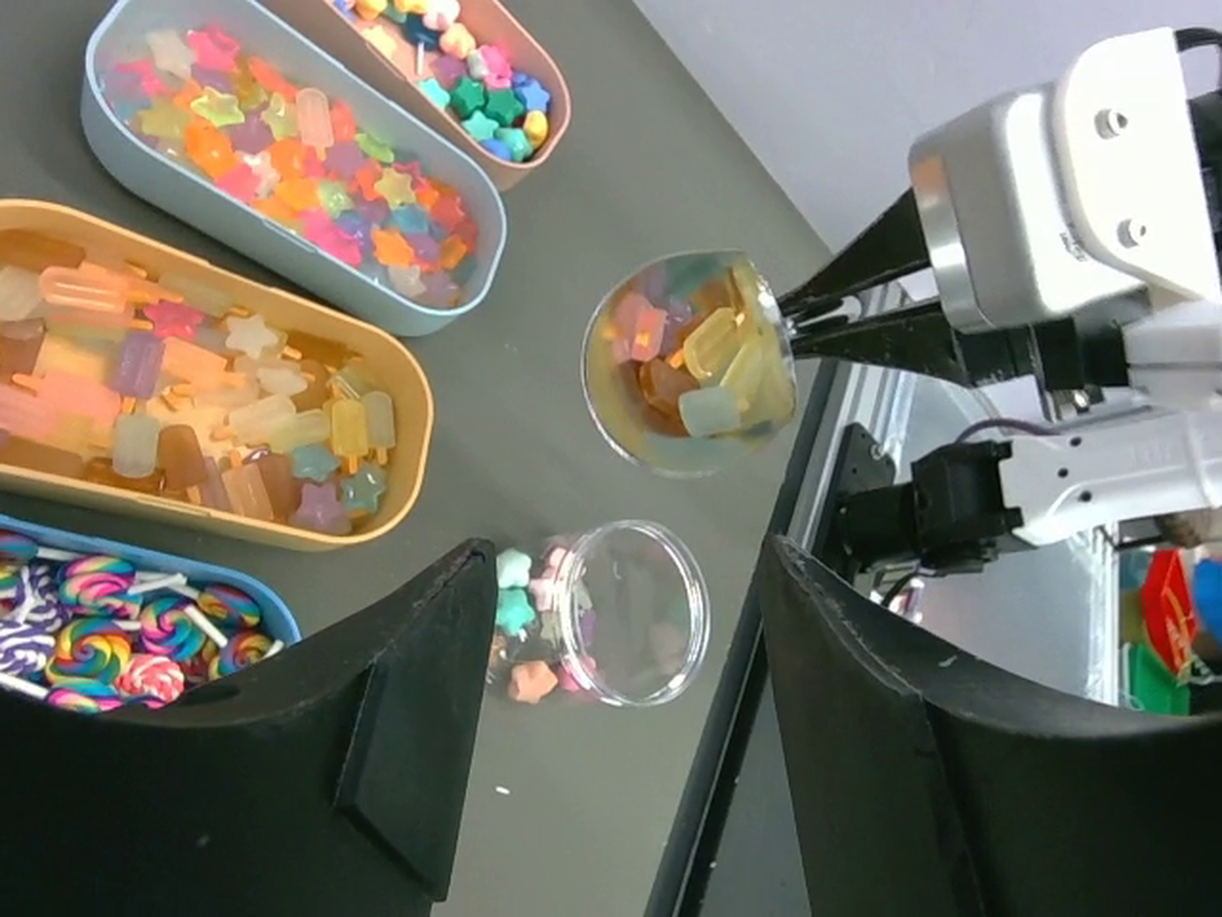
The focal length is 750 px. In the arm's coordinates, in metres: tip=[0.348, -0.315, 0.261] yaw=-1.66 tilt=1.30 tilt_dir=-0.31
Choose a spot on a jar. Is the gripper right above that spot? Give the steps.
Jar: at (600, 610)
Where the gripper would land: (293, 651)
Offset right in the picture ≈ 0.113 m
Offset up in the picture ≈ 0.020 m
Picture right, in the arm's axes = (cos(yaw), sin(yaw)) = (cos(-1.66), sin(-1.66)) = (-0.089, -0.996)
Picture up, in the arm's axes = (-sin(yaw), cos(yaw)) = (0.996, -0.089)
Move = offset right × picture right + offset up × picture up = 0.113 × (-0.089, -0.996) + 0.020 × (0.996, -0.089) = (0.010, -0.114) m
Target = tip + move = (0.348, -0.315) + (0.010, -0.114) = (0.358, -0.429) m
Distance to move = √(0.010² + (-0.114)²) = 0.114 m
Lined up (within 0.02 m)? 0.114 ≥ 0.02, so no
